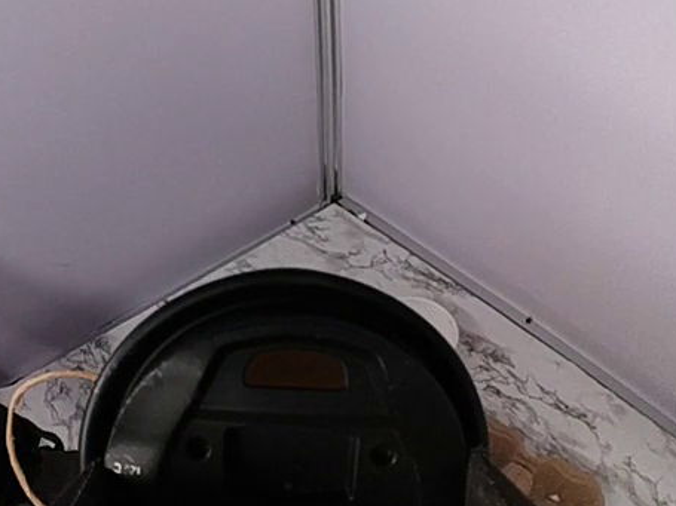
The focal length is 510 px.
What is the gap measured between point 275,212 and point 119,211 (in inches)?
12.24

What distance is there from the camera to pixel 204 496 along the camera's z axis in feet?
0.29

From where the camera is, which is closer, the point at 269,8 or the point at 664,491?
the point at 664,491

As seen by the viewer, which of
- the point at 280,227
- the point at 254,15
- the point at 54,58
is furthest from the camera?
the point at 280,227

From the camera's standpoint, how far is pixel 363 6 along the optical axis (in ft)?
2.30

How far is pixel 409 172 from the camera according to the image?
807mm

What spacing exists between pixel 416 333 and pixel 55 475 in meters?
0.32

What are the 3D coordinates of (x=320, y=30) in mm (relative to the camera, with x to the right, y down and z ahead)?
(-23, -353, 764)

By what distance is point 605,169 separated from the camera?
0.54 metres

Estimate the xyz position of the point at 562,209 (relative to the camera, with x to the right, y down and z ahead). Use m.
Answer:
(0.290, -0.053, 0.619)

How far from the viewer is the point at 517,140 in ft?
2.04

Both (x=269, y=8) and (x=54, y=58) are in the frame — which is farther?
(x=269, y=8)

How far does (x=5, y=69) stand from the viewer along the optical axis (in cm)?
46.4

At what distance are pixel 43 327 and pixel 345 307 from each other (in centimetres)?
73.2

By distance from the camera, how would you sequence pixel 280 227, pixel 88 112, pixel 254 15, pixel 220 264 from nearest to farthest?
pixel 88 112 < pixel 254 15 < pixel 220 264 < pixel 280 227

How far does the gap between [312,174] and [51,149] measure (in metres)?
0.49

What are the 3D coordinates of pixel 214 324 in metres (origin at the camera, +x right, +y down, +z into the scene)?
(-0.023, 0.014, 0.096)

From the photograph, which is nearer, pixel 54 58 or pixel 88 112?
pixel 54 58

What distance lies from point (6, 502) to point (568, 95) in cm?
66.9

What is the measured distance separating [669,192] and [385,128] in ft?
1.47

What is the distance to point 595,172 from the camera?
55.6 cm

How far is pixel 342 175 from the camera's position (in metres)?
0.95

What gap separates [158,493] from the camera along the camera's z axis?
0.09 metres
